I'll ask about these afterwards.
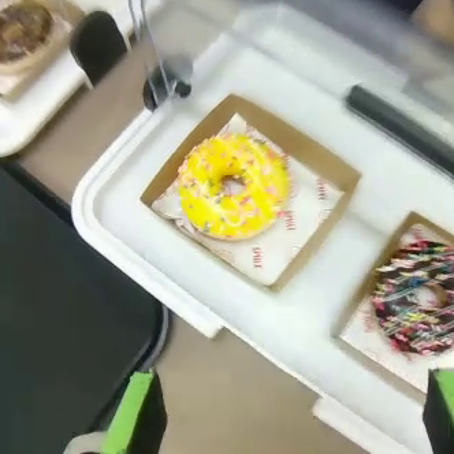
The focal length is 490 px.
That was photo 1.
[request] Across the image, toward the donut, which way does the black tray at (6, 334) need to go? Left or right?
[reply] Right
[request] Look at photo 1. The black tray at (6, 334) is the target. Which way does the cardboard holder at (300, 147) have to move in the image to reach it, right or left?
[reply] Left
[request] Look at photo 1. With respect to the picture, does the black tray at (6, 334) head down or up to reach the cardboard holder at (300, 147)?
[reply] Up
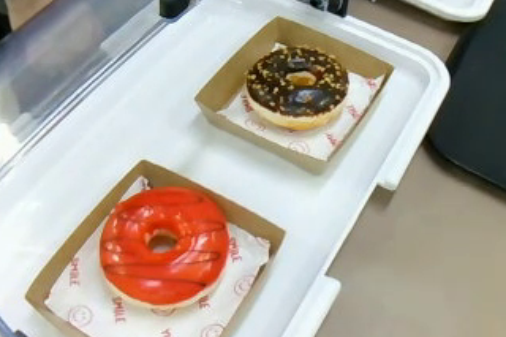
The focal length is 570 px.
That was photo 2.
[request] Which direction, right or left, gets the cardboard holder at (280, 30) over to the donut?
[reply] Left
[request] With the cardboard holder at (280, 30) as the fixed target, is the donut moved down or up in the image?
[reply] Up
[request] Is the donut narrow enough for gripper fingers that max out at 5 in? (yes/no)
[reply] Yes
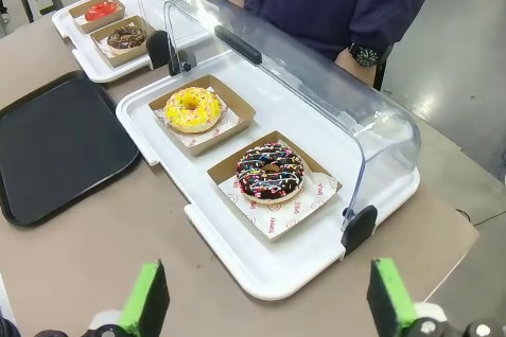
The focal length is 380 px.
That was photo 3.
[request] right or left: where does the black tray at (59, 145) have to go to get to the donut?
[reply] Right
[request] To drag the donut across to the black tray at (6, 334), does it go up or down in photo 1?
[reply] Down
